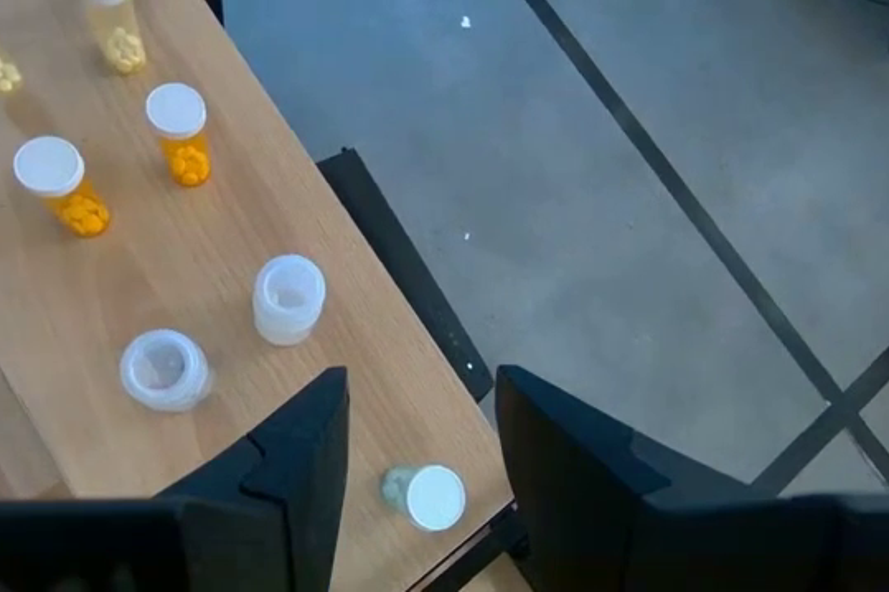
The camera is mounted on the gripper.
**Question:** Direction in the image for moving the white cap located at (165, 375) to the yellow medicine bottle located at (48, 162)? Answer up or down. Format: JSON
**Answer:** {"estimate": "up"}

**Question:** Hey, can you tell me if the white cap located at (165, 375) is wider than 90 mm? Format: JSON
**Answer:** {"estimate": false}

